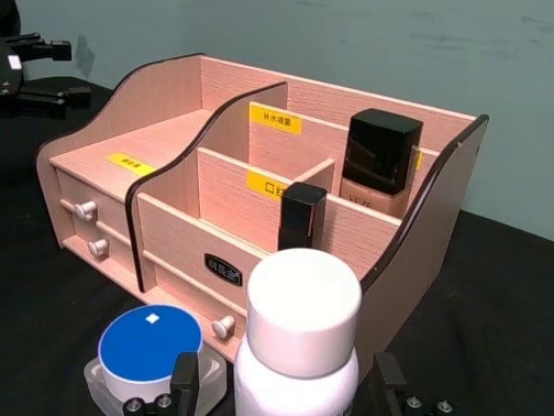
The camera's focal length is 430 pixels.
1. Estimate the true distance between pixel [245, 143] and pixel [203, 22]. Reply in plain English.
32.7 cm or so.
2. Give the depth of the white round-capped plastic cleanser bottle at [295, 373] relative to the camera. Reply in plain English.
Its depth is about 13.0 cm.
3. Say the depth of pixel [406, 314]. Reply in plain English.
About 30.9 cm from the camera.
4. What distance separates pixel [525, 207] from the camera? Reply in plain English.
43.7 cm, roughly.
